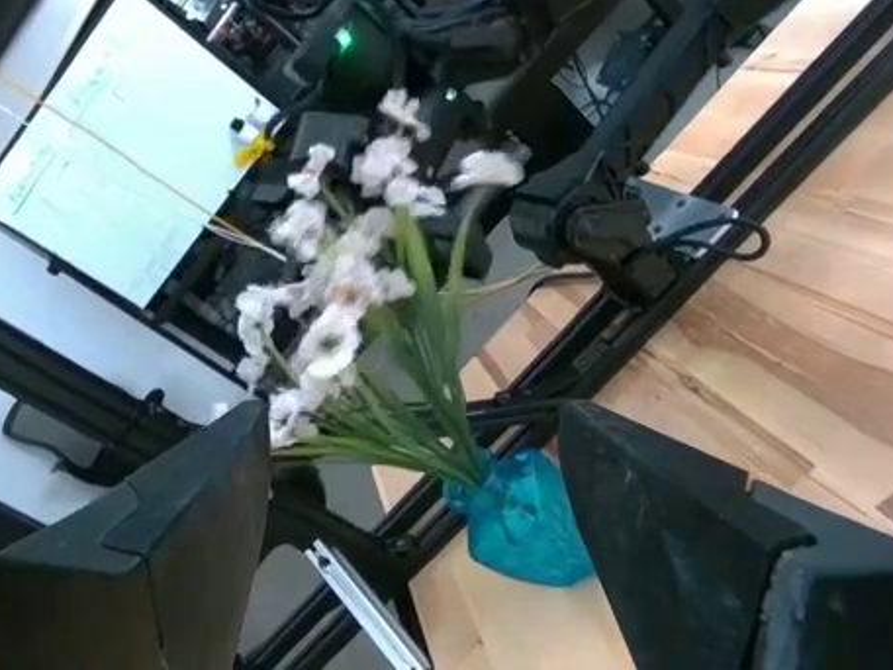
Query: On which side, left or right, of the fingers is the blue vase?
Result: right
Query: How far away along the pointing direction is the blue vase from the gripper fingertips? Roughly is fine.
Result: 25 cm
